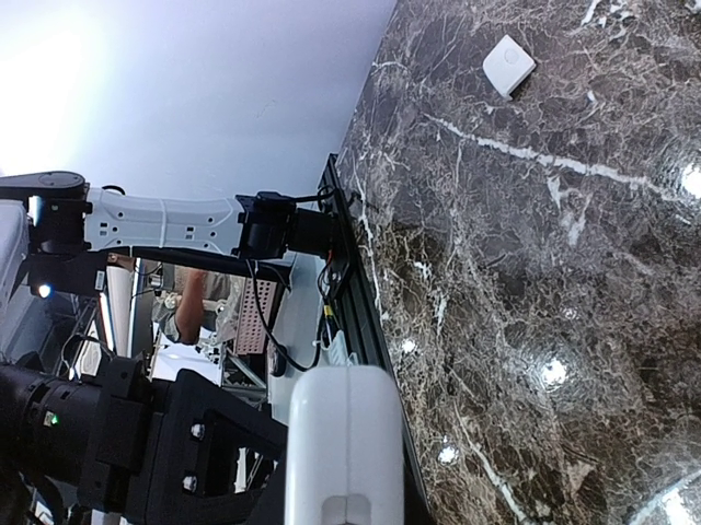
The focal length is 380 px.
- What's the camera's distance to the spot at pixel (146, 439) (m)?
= 0.120
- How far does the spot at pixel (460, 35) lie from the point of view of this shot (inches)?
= 11.4
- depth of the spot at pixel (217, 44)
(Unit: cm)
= 51.6
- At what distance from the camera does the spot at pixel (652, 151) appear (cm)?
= 12.0
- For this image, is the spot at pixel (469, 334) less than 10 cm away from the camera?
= no
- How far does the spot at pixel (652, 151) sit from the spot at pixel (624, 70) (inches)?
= 1.9
